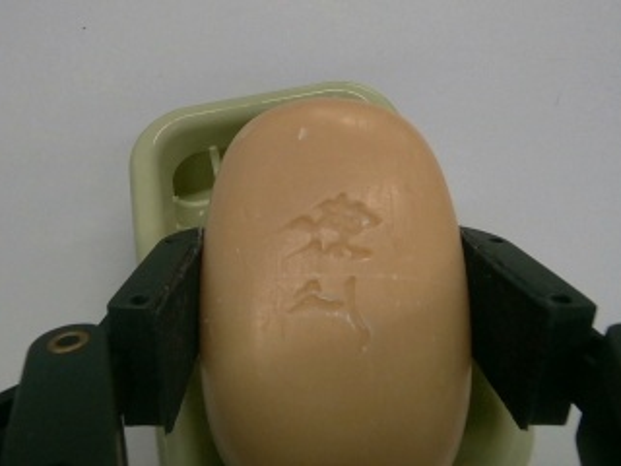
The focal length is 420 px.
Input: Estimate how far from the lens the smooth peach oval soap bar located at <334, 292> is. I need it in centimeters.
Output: Approximately 7.4 cm.
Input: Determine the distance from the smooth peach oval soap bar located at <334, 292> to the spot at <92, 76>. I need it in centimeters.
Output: Just about 16.4 cm.
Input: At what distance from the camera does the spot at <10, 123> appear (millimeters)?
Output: Roughly 165 mm.
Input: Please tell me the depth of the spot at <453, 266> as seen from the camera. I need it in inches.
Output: 3.3 in or so.
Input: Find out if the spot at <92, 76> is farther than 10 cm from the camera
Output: Yes.
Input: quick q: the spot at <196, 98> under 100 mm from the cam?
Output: No.
